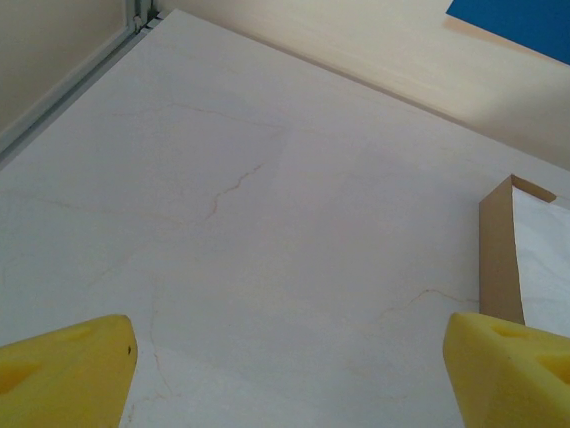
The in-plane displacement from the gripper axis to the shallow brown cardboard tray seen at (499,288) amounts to 20 centimetres to the right and 17 centimetres down.
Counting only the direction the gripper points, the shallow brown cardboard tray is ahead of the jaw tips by 22 centimetres.
